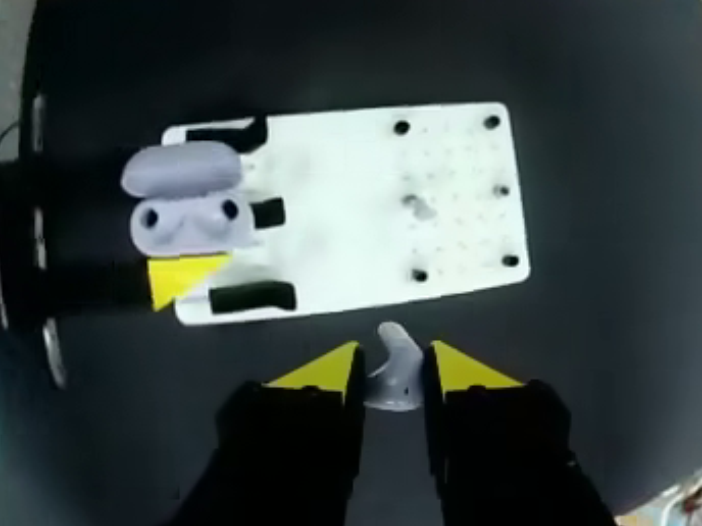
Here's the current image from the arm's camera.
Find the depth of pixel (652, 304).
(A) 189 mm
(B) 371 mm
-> (B)
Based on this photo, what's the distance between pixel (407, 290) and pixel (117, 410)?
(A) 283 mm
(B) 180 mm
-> (A)
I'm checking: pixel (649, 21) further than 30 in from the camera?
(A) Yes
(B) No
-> (B)
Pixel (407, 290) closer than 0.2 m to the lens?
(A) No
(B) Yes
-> (A)
